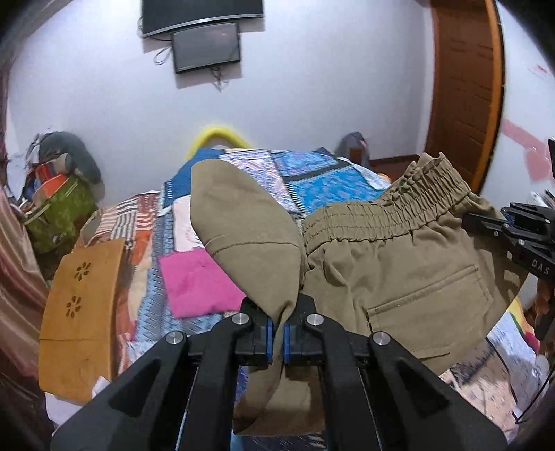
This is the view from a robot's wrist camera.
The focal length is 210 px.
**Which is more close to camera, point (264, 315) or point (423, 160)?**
Going with point (264, 315).

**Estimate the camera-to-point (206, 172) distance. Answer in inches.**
Close to 4.8 inches.

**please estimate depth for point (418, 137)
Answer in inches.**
73.2 inches or so.

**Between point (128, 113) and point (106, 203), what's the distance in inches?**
My estimate is 27.0 inches.

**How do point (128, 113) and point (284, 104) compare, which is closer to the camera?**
Closer: point (128, 113)

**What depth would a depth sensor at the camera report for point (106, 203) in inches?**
Estimated at 47.2 inches.

